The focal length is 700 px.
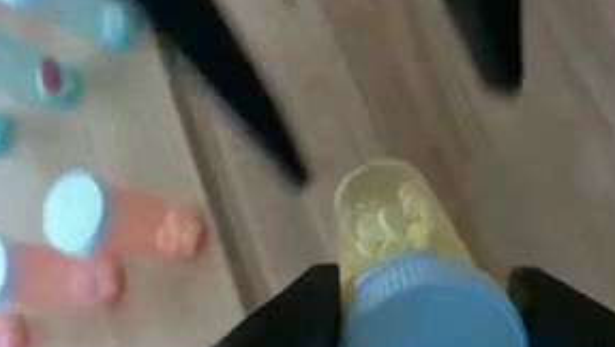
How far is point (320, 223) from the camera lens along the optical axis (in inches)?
16.78

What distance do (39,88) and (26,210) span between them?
0.06 m

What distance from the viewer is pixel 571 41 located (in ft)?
1.23

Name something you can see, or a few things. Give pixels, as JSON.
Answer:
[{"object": "yellow medicine bottle", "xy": [401, 247]}]

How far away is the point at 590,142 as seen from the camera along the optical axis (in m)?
0.36

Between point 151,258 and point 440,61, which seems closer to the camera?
point 151,258

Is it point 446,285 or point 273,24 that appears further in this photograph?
point 273,24

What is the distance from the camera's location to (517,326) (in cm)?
8.7

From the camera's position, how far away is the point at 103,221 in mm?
233

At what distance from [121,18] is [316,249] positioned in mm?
178

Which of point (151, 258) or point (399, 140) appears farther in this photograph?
point (399, 140)

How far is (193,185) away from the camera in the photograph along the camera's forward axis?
29.2 cm

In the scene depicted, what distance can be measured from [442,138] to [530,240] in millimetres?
79

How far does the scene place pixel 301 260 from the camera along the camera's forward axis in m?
0.43

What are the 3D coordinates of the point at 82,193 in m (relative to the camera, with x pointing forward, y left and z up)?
(0.236, 0.073, -0.007)

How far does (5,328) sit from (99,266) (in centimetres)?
5.7

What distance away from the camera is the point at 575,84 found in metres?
0.37

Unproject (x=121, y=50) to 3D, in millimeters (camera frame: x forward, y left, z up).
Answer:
(327, 84, 56)
